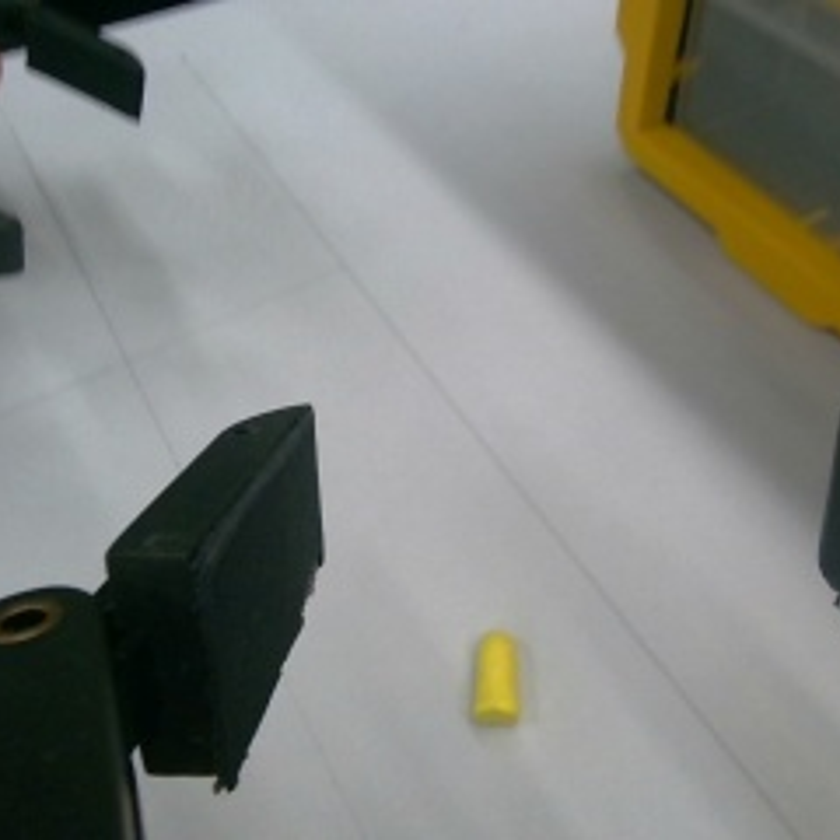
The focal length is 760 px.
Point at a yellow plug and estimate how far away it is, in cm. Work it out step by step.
Pixel: (498, 680)
Endpoints: (495, 631), (495, 726)
Apparent size = 726 - 631 = 95 px
Actual size ≈ 2.5 cm
Depth = focal length * actual size / apparent size = 760 * 2.5 / 95 = 20.0 cm
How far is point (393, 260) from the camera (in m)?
0.32
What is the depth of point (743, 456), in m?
0.26
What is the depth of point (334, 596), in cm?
23.3
